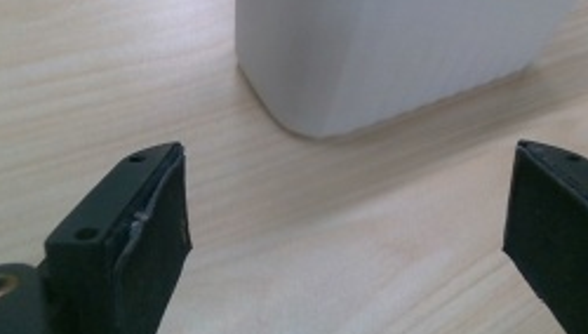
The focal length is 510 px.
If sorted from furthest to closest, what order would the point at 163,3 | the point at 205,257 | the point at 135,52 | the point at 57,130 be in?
the point at 163,3
the point at 135,52
the point at 57,130
the point at 205,257

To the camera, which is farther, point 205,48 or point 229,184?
point 205,48

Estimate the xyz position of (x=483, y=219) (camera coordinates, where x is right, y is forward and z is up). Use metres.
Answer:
(0.072, 0.194, -0.020)

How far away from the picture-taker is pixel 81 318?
0.070m

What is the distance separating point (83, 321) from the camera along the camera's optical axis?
2.77 inches

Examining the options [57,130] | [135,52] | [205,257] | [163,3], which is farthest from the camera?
[163,3]

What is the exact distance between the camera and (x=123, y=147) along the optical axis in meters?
0.191

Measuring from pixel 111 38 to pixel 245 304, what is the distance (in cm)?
13.2

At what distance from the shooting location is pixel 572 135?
22.7cm

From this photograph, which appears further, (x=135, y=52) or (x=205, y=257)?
(x=135, y=52)

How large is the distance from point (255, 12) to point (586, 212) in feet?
0.445

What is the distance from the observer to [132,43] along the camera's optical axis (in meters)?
0.222

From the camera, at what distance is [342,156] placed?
20.1cm

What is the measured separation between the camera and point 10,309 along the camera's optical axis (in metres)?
0.062

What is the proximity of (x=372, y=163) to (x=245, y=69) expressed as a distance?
64 millimetres

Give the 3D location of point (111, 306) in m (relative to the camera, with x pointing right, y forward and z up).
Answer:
(-0.025, 0.070, -0.019)

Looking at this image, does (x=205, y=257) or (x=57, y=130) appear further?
(x=57, y=130)

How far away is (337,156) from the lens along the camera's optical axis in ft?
0.660

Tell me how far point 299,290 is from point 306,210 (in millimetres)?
30

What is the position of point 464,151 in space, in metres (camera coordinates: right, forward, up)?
(0.071, 0.212, 0.006)

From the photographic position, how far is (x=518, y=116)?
229 mm

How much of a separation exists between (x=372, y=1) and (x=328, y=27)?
0.016 m

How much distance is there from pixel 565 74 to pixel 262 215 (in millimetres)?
175
